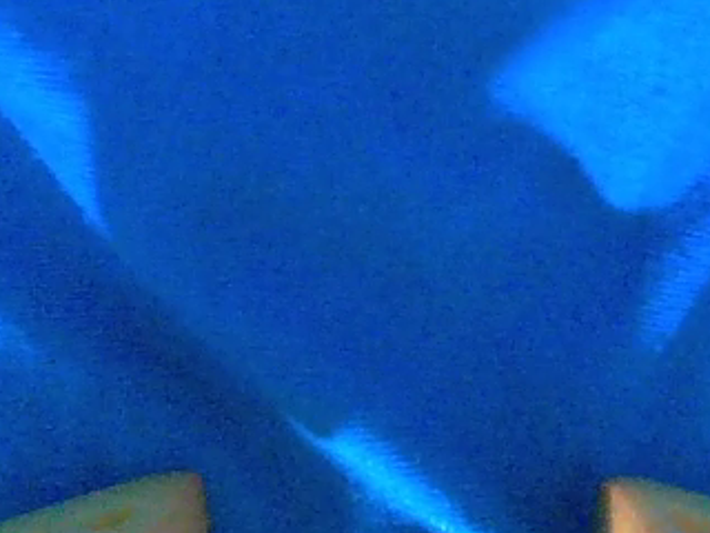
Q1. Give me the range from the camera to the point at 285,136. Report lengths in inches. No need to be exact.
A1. approx. 3 in

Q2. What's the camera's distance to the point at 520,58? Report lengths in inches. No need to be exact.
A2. approx. 3 in

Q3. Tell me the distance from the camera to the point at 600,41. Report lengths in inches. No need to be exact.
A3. approx. 3 in

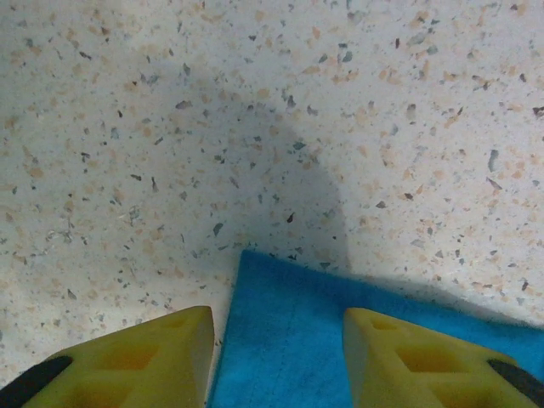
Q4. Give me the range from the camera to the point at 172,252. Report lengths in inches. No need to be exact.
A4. approx. 4 in

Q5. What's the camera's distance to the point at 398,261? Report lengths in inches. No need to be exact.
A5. approx. 4 in

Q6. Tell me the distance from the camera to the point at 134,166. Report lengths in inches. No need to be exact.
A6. approx. 4 in

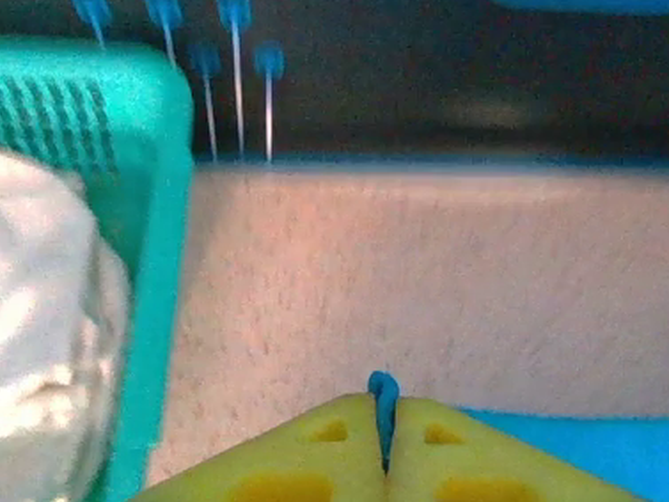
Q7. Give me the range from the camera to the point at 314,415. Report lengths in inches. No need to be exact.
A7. approx. 3 in

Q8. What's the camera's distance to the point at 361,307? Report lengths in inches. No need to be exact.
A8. approx. 17 in

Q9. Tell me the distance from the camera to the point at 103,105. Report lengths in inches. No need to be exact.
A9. approx. 15 in

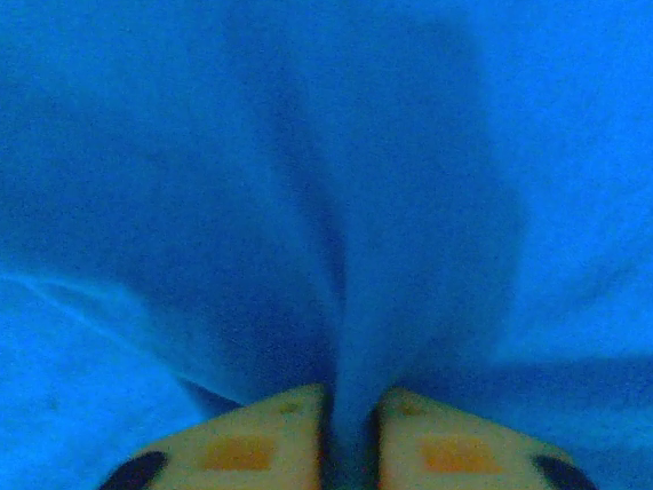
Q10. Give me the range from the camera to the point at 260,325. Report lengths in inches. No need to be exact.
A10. approx. 4 in

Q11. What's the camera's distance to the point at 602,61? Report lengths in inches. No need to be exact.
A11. approx. 3 in

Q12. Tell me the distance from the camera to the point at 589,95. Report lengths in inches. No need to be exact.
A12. approx. 3 in

